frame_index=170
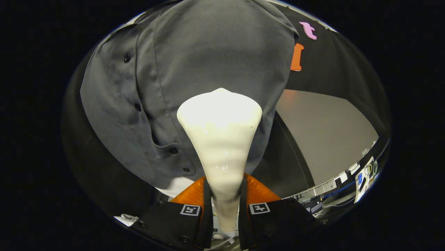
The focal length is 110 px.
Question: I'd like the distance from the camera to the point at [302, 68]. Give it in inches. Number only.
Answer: 25.5

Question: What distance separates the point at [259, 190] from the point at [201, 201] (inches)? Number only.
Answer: 2.4

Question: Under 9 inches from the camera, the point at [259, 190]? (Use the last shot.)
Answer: Yes.

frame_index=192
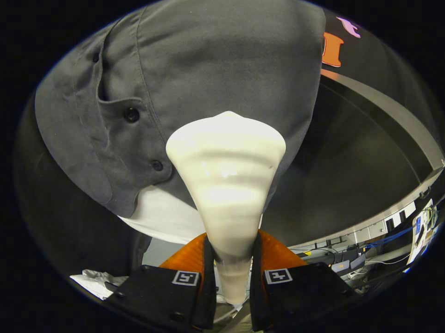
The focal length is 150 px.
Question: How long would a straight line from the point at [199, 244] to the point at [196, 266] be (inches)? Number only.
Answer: 1.3

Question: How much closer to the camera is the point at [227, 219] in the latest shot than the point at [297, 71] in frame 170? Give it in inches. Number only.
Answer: 22.6

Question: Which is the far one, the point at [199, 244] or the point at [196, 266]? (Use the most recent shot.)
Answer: point at [199, 244]

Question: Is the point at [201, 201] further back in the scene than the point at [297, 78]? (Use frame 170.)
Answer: No.

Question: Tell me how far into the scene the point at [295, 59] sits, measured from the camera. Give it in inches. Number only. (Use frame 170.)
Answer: 23.6

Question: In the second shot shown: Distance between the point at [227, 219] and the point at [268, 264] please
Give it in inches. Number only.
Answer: 2.1

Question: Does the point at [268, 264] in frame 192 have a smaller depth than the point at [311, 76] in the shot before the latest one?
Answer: Yes.

